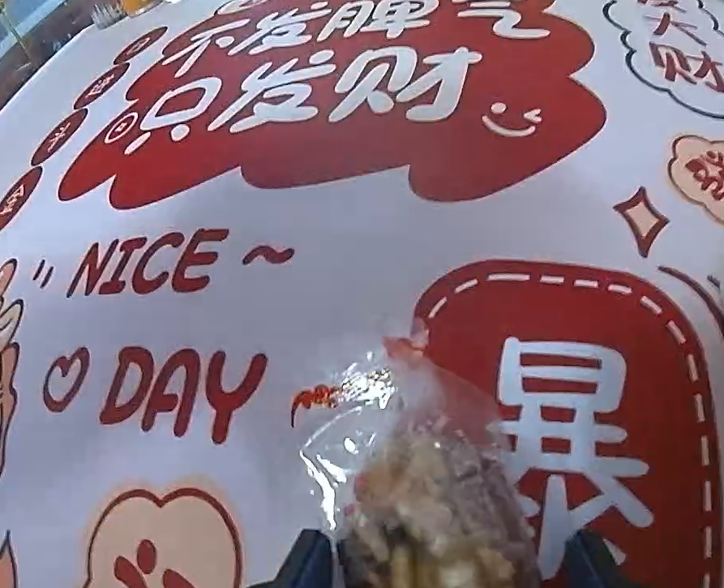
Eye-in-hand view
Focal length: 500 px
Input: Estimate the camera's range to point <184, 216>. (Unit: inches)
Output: Approximately 8.6 inches
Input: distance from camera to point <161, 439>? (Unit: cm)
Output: Approximately 15.5 centimetres
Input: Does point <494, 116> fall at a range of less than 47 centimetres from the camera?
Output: Yes
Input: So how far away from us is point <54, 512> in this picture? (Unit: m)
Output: Approximately 0.152 metres
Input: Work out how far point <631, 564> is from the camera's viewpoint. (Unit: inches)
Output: Approximately 3.9 inches
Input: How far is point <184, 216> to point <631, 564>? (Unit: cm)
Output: Approximately 21.9 centimetres
